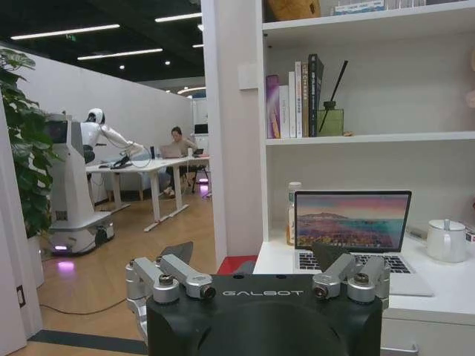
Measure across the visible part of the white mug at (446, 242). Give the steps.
Real size ≈ 11.7 cm
Edges: (446, 219), (446, 261)
Size in the image = 261 - 219 = 42 px
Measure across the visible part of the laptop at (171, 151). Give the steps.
Real size ≈ 34.4 cm
Edges: (160, 151), (180, 151)
Size in the image = 180 - 160 = 20 px
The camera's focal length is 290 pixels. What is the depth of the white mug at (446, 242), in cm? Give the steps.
Depth = focal length * real size / size in the image = 290 * 11.7 / 42 = 80.8 cm
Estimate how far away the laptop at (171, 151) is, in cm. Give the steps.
Depth = focal length * real size / size in the image = 290 * 34.4 / 20 = 498.8 cm
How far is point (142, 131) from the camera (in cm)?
545.7
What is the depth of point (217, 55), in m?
1.149
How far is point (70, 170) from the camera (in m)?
2.632
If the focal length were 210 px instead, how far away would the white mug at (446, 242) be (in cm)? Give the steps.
Depth = focal length * real size / size in the image = 210 * 11.7 / 42 = 58.5 cm
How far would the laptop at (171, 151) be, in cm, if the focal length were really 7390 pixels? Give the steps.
Depth = focal length * real size / size in the image = 7390 * 34.4 / 20 = 12710.8 cm
